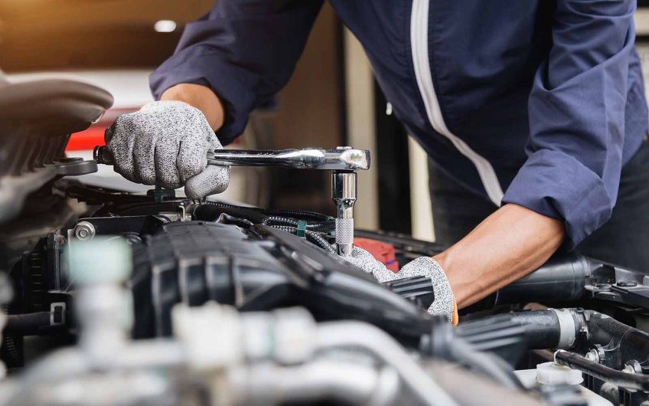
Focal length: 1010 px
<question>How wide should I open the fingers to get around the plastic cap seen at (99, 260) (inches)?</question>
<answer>1.7 in</answer>
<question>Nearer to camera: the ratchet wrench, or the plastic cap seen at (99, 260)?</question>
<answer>the plastic cap</answer>
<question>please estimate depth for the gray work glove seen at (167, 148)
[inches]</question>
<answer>41.7 in</answer>
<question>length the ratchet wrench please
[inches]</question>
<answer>10.0 in</answer>
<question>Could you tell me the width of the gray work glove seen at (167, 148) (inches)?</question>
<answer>3.6 in</answer>
